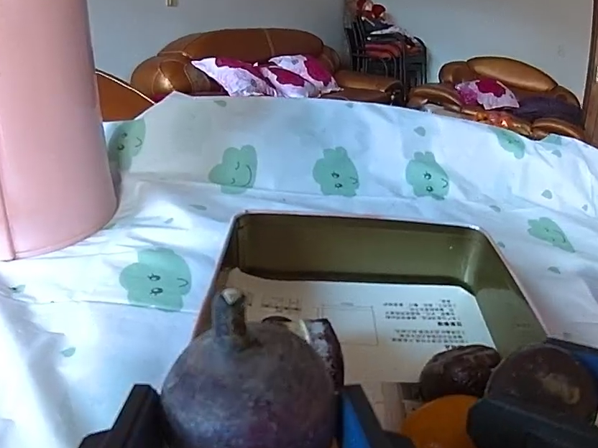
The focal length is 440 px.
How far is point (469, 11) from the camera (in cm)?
325.4
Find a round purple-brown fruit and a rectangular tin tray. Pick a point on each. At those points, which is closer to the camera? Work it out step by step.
Round purple-brown fruit: at (249, 412), depth ≈ 9.7 cm
Rectangular tin tray: at (500, 268), depth ≈ 20.5 cm
Depths: 9.7 < 20.5
Answer: round purple-brown fruit
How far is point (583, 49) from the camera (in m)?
2.73
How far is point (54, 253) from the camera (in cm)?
30.7
